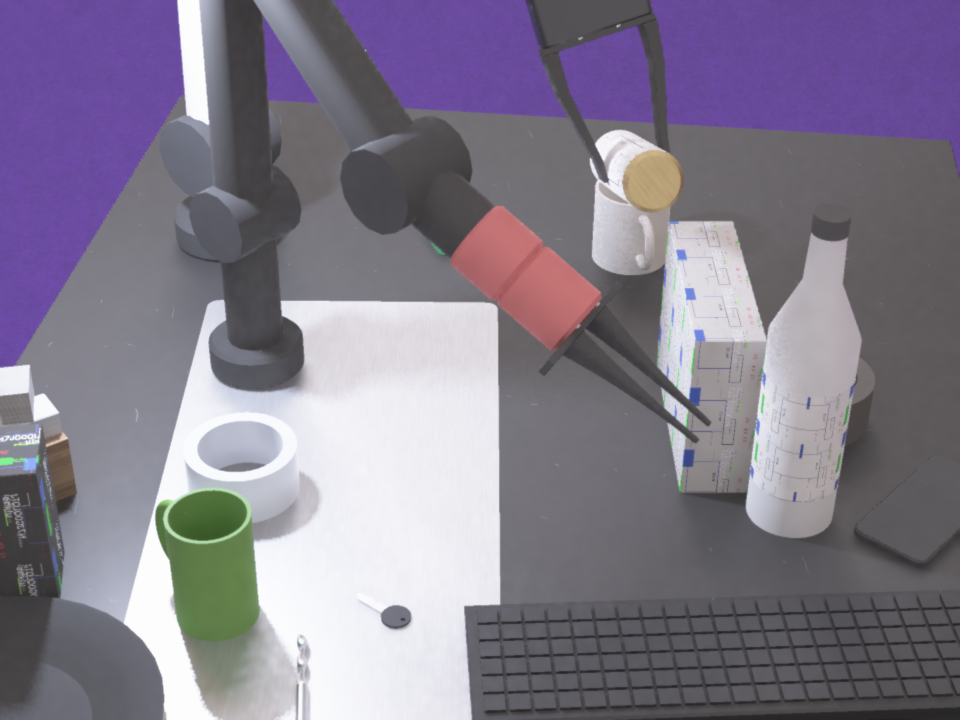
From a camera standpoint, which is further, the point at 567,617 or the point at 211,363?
the point at 211,363

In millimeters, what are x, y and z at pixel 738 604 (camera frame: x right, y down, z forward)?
(210, 198, 1342)

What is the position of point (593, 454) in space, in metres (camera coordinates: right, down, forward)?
(0.105, 0.088, 1.533)

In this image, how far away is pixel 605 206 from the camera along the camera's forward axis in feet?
5.79

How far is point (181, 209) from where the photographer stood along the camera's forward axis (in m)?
1.84

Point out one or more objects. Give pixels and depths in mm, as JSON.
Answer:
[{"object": "block", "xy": [16, 395], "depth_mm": 1408}, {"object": "box", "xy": [711, 355], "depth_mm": 1403}]

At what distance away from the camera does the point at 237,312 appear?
5.199 feet

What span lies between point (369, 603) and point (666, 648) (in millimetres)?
246

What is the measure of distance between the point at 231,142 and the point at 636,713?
618 mm

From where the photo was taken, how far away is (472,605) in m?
1.34

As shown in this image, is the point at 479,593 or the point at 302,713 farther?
the point at 479,593

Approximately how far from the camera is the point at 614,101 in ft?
12.66

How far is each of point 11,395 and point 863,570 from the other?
73.9 centimetres

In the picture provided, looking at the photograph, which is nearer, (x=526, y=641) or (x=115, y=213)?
(x=526, y=641)

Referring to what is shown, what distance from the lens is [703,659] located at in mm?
1290

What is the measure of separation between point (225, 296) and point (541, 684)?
534 mm

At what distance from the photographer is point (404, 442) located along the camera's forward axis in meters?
1.54

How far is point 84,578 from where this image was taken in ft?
4.55
